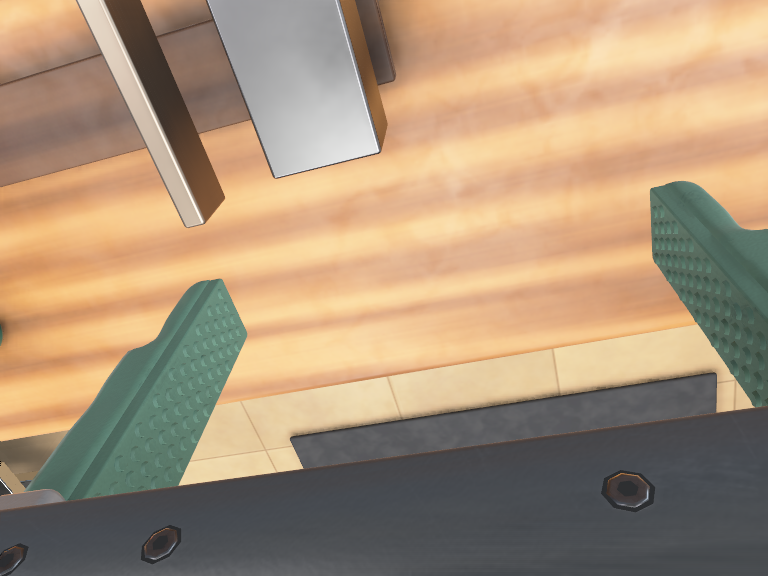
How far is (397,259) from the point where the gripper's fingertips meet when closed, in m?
0.28

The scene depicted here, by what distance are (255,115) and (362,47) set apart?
0.217 feet

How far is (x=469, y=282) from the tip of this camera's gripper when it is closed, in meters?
0.29

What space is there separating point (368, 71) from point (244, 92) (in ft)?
0.22

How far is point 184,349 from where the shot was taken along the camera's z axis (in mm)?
132

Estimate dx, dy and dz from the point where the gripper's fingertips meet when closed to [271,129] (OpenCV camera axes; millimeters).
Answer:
(-68, -75, 139)

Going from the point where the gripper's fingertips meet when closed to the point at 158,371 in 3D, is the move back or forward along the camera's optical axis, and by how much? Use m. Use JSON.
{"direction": "back", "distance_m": 0.028}

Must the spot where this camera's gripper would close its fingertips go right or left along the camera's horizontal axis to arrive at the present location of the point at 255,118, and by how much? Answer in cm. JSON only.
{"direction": "left", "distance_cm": 7.6}

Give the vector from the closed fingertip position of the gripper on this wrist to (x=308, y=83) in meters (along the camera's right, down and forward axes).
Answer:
(-0.048, -0.093, 0.126)

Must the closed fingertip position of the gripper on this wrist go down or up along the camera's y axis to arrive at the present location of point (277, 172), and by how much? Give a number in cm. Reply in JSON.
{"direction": "up", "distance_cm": 5.5}

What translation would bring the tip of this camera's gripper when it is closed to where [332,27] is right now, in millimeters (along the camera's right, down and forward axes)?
(-35, -114, 113)

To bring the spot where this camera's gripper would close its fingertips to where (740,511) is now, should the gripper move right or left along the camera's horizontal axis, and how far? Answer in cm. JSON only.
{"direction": "right", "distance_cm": 2.0}

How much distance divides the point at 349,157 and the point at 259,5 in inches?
3.15

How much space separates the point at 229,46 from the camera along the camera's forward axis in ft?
0.89

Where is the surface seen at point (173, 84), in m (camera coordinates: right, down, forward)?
(-0.103, -0.100, 0.283)

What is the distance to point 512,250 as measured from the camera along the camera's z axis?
42.1 cm

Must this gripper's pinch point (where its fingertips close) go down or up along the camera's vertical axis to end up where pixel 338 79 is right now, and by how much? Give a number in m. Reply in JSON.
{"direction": "up", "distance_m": 0.095}

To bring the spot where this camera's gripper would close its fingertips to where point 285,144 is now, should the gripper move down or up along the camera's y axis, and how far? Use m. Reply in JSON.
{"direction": "up", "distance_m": 0.068}

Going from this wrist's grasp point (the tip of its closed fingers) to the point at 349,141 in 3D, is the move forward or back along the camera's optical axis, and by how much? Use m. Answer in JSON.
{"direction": "forward", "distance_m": 0.139}

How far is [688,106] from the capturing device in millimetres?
362
